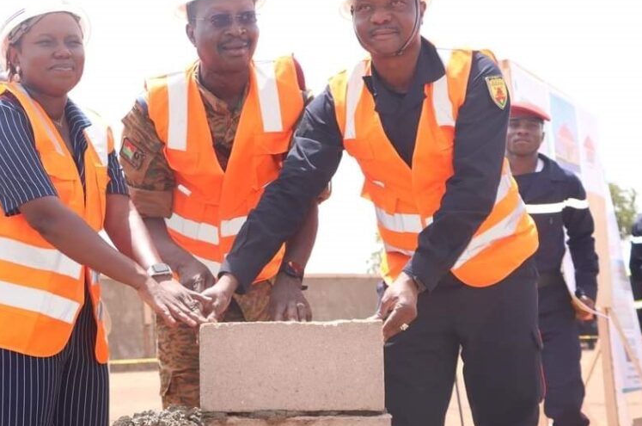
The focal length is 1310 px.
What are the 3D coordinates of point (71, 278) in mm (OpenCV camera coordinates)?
(-789, 207, 4109)

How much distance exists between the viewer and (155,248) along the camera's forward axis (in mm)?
4711

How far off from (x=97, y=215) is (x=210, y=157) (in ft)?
2.94

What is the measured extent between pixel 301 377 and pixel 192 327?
2.22 feet

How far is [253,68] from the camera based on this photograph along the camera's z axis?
205 inches

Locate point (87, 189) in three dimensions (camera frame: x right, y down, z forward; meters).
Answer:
(-0.77, -0.08, 4.29)

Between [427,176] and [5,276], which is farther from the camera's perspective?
[427,176]

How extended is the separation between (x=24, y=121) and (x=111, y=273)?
55cm

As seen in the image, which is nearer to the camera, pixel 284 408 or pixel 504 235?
pixel 284 408

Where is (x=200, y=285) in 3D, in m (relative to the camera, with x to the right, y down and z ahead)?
(-0.46, 0.28, 4.98)

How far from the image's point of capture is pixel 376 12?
468 cm

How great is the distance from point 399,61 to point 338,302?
66.7ft

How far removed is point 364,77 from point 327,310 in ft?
65.7

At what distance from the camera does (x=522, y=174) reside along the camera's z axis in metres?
7.76

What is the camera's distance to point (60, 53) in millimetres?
4227

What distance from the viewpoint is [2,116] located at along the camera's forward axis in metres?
4.02

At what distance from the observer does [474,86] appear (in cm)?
473

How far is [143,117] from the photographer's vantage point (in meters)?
5.29

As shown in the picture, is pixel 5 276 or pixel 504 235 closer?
pixel 5 276

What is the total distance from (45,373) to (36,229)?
449 millimetres

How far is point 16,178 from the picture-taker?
13.0ft
